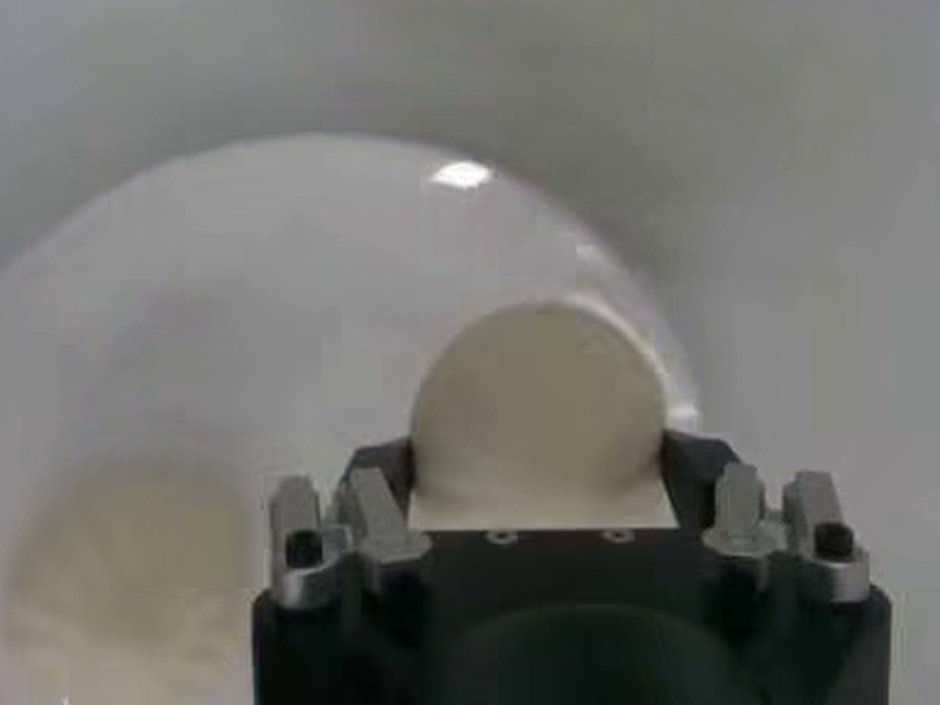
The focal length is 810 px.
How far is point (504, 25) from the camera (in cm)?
33.7
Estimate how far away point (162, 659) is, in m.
0.298
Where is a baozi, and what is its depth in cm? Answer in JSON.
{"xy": [535, 408], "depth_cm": 22.2}
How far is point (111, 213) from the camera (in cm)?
27.7
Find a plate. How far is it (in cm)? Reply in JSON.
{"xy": [159, 347], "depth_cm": 29.5}
